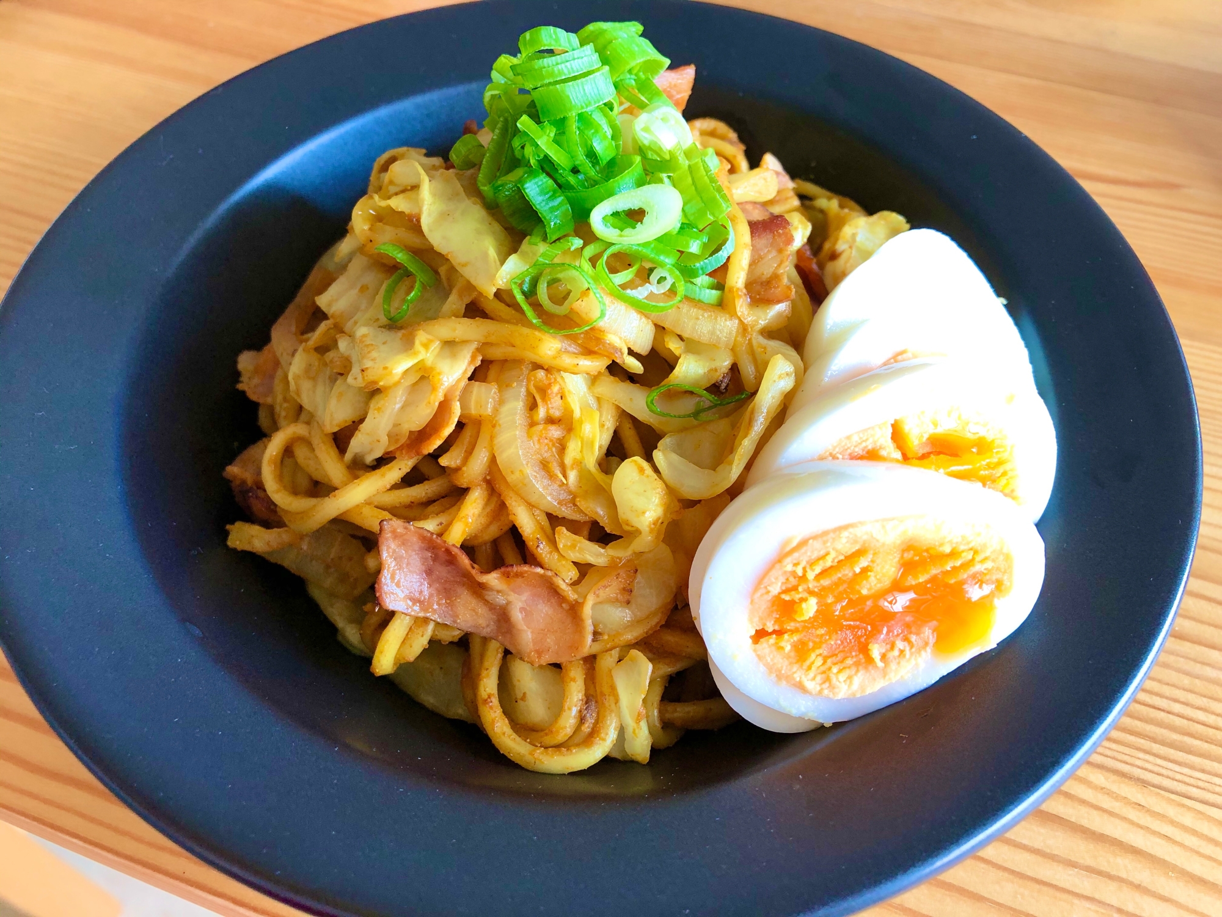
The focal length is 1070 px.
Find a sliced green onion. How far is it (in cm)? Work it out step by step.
Location: (694, 391)
Edge pixels: (645, 401), (750, 395)
Size in pixels = sqrt((750 - 645)^2 + (401 - 395)^2) = 105 px
True size: about 1.8 cm
Depth = focal length * true size / size in pixels = 1070 * 1.8 / 105 = 18.3 cm
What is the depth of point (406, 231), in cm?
19.0
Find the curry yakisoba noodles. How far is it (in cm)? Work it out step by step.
Location: (544, 396)
Edge pixels: (434, 708), (654, 54)
Size in pixels = sqrt((654 - 434)^2 + (708 - 54)^2) = 690 px
True size: about 11.9 cm
Depth = focal length * true size / size in pixels = 1070 * 11.9 / 690 = 18.5 cm
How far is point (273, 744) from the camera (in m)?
0.156
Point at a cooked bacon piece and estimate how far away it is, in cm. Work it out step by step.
Location: (481, 595)
Edge pixels: (379, 551), (589, 639)
Size in pixels = sqrt((589 - 379)^2 + (639 - 551)^2) = 228 px
True size: about 3.8 cm
Depth = focal length * true size / size in pixels = 1070 * 3.8 / 228 = 17.8 cm
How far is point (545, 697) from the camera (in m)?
0.184
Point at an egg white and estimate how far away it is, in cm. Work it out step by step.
Location: (812, 515)
Edge pixels: (698, 625), (1018, 507)
Size in pixels = sqrt((1018 - 698)^2 + (625 - 507)^2) = 341 px
True size: about 5.2 cm
Depth = focal length * true size / size in pixels = 1070 * 5.2 / 341 = 16.3 cm
